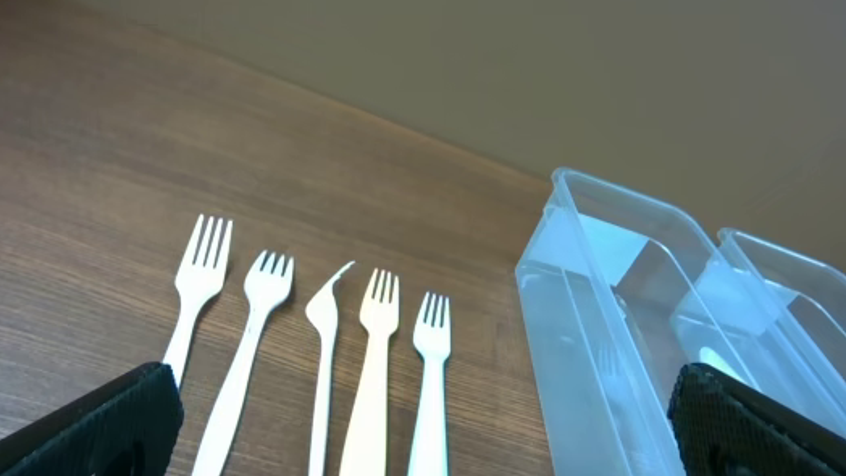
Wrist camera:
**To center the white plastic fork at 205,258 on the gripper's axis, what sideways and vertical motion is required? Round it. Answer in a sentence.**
The alignment correction needed for the white plastic fork at 205,258 in gripper coordinates is 14 cm left and 11 cm down.

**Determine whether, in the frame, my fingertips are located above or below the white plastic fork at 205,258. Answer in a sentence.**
In the frame, the fingertips are below the white plastic fork at 205,258.

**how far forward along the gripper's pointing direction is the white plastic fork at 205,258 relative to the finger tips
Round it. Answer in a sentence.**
Only counting the approach direction, the white plastic fork at 205,258 is forward of the fingertip plane by 21 cm.

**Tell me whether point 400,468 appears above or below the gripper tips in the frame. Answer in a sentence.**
Point 400,468 appears below the gripper tips in the frame.

